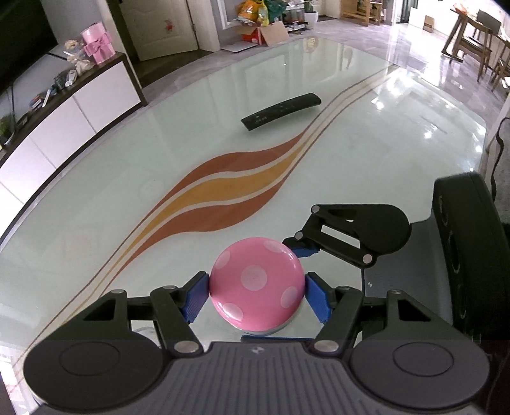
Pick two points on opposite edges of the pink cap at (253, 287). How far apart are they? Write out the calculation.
Physical size ≈ 5.4 cm
Opposite edges: (228, 322), (285, 246)
Apparent size = √((285 - 228)² + (322 - 246)²) = 95 px
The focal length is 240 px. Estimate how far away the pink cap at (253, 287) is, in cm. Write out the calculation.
Distance = focal length × physical size / apparent size = 240 × 5.4 / 95 = 13.6 cm
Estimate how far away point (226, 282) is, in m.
0.128
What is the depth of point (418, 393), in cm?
3.4
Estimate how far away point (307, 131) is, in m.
0.405
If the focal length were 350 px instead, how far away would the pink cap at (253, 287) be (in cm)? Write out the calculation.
Distance = focal length × physical size / apparent size = 350 × 5.4 / 95 = 19.9 cm
